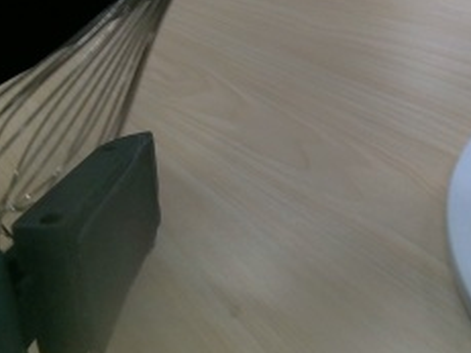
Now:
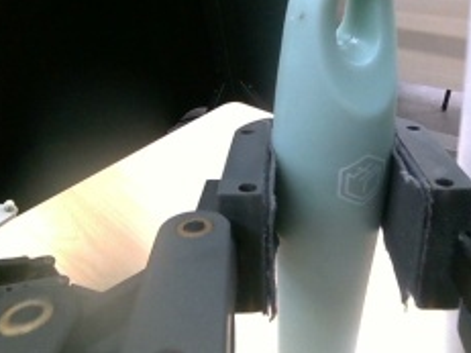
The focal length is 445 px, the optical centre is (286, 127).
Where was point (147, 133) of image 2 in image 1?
hidden
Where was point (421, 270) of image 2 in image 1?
on the gripper
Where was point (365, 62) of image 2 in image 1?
out of view
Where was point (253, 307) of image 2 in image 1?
on the gripper
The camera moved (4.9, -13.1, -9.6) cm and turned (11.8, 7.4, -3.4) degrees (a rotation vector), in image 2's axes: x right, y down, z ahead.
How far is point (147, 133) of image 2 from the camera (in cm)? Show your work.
Same point in image 1: hidden, so can't triangulate
Depth by eye ~ 174.3 cm
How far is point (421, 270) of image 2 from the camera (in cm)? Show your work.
Same point in image 1: it moves with the camera, so can't triangulate
Depth by eye ~ 7.9 cm
